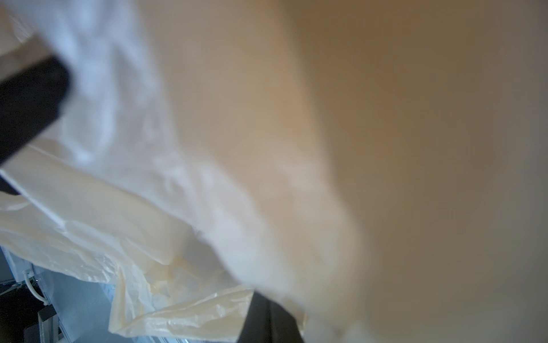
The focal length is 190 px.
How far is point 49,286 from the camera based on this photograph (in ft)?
1.639

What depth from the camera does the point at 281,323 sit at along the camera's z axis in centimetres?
6.3

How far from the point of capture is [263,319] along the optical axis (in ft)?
0.213

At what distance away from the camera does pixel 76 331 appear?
449mm

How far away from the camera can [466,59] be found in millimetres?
72

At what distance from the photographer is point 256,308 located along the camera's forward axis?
6.9 cm

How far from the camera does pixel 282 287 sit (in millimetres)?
125

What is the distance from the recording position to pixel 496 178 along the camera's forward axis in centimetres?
7.4

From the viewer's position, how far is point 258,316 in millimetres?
66
